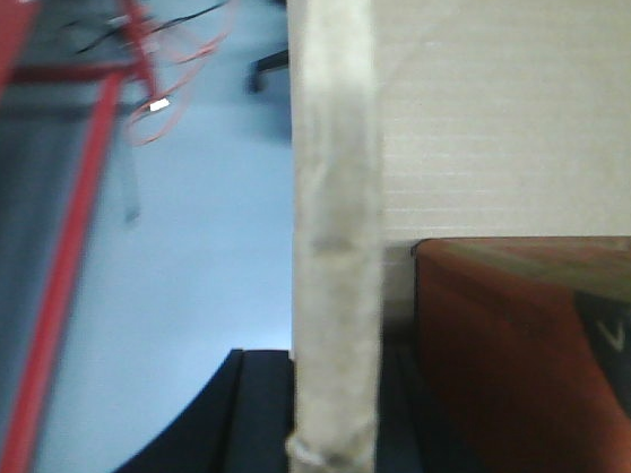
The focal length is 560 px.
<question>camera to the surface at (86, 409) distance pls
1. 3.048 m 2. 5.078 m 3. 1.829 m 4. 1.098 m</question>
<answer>4</answer>
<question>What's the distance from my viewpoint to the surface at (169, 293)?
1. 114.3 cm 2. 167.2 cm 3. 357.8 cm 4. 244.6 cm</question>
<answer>1</answer>
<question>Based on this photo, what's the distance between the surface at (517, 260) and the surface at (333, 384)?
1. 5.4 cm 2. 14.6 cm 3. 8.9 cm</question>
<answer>1</answer>
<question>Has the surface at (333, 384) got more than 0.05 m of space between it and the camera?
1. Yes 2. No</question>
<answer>1</answer>
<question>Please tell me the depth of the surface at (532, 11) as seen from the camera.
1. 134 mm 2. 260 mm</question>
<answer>2</answer>
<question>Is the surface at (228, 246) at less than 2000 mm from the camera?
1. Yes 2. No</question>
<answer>1</answer>
